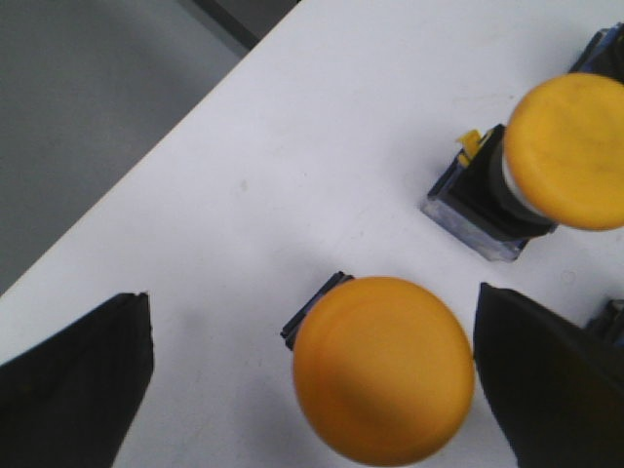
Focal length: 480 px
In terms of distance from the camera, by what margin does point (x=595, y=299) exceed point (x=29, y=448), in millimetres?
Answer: 118 millimetres
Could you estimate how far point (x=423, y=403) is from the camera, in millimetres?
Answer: 98 millimetres
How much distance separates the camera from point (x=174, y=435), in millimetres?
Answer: 165 millimetres
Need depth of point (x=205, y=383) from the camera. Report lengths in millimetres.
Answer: 169 millimetres
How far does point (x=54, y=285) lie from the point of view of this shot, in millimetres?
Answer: 172 millimetres
